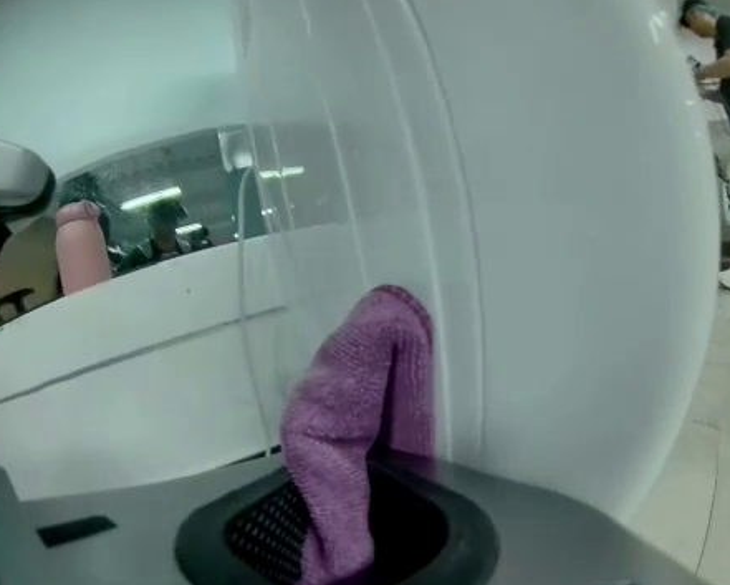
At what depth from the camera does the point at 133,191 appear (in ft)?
1.804

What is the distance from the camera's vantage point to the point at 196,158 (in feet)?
2.044

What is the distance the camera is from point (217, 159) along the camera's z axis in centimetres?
66.6

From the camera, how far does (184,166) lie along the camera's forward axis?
615mm

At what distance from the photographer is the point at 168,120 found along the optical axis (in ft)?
1.627

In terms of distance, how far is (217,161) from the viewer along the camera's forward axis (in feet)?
2.186

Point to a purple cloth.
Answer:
[356,416]

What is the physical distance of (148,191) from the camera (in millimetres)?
575

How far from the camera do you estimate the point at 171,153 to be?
0.553 metres
